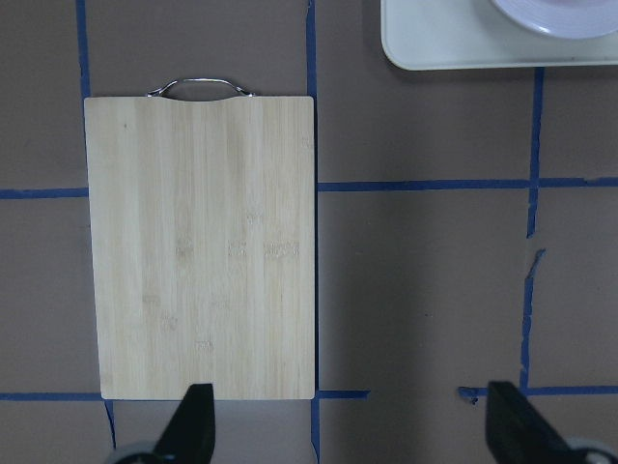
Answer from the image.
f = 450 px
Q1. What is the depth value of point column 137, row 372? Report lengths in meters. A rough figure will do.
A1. 0.51 m from the camera.

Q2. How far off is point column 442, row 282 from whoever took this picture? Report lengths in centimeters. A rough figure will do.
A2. 50 cm from the camera.

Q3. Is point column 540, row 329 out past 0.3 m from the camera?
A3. Yes.

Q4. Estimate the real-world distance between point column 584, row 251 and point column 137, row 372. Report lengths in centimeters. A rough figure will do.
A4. Estimated: 52 cm.

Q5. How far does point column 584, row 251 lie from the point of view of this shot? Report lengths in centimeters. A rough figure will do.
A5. 49 cm from the camera.

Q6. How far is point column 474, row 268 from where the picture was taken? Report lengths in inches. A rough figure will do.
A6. Point column 474, row 268 sits about 19 in away.

